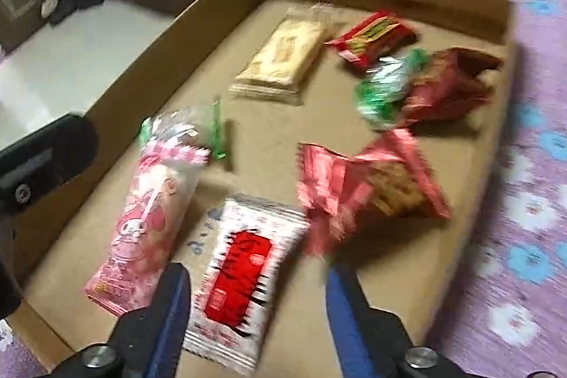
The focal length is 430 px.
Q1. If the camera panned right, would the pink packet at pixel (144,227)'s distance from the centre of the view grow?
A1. Yes

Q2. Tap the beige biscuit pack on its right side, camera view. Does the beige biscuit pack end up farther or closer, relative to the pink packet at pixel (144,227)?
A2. Closer

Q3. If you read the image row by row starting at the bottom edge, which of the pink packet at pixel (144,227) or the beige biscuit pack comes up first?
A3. The pink packet

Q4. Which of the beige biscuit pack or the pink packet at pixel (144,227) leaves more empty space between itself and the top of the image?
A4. The pink packet

